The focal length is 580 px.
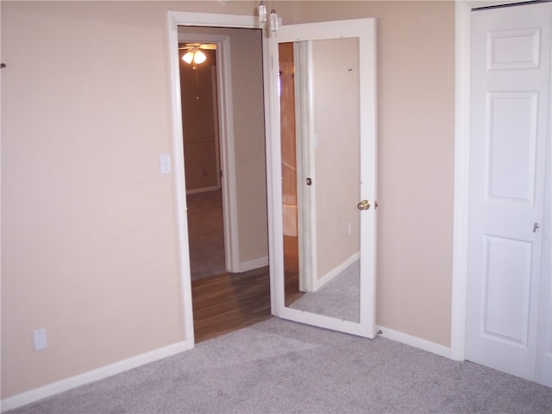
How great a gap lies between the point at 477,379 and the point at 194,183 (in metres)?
6.77

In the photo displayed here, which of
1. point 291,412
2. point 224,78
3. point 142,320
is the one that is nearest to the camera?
point 291,412

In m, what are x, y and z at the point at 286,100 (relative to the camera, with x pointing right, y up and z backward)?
(0.07, 0.69, -3.80)

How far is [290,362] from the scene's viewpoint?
3438 mm

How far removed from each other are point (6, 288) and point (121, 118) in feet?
3.49

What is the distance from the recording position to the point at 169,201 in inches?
137

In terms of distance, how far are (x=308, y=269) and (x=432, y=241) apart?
3.06ft

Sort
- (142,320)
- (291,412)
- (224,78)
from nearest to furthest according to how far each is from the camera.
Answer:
(291,412) < (142,320) < (224,78)

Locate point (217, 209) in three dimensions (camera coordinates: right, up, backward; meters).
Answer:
(-0.80, -0.03, -8.08)

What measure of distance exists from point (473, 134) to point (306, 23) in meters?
1.27

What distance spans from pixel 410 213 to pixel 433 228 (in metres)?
0.17

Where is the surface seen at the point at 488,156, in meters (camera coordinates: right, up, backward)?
(1.15, 0.27, -3.16)

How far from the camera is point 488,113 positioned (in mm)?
3125

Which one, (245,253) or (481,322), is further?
(245,253)

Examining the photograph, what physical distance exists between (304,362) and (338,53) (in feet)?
6.11

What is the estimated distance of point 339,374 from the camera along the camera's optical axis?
3.27m

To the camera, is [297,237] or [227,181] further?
[227,181]

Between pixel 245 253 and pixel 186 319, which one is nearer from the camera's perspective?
pixel 186 319

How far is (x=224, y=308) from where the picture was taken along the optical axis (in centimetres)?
435

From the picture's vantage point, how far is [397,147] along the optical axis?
138 inches

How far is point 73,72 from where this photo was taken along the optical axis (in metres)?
3.02

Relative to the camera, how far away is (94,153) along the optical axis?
3.14m

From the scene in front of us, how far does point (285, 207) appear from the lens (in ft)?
12.9
